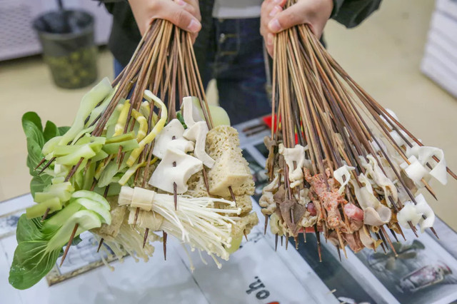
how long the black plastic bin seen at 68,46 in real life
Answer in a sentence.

In the real world, the longest dimension of the black plastic bin seen at 68,46 is about 0.27 m.

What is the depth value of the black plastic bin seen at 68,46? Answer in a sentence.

The camera is separated from the black plastic bin seen at 68,46 by 2.54 m.

